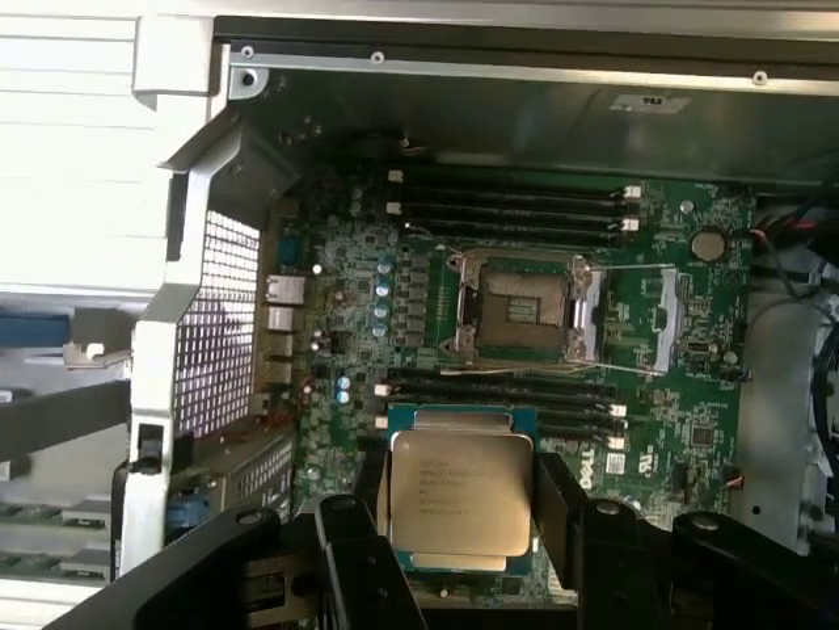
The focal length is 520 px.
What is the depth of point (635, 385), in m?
0.336
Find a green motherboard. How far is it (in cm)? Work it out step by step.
Location: (383, 239)
Edges: (269, 331), (741, 356)
Size in the image = sqrt((741 - 269)**2 + (356 - 331)**2) = 473 px
True size ~ 30.4 cm
Depth = focal length * true size / size in the image = 520 * 30.4 / 473 = 33.4 cm
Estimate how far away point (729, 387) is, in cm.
33.2
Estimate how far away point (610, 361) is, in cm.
33.7
